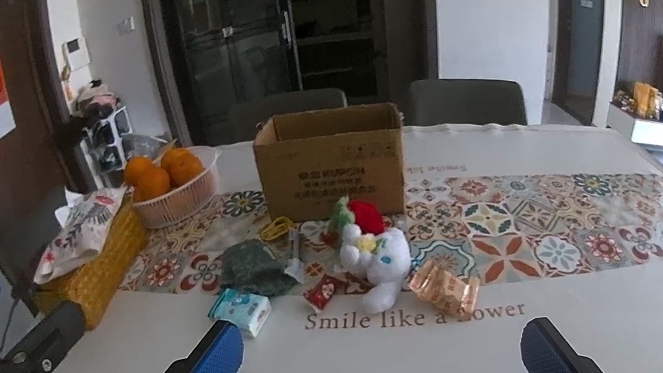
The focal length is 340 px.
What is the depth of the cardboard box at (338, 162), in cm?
52.9
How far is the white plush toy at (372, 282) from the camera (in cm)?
43.3
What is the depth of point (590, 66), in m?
2.842
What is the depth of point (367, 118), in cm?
60.4
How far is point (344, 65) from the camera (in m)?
3.257
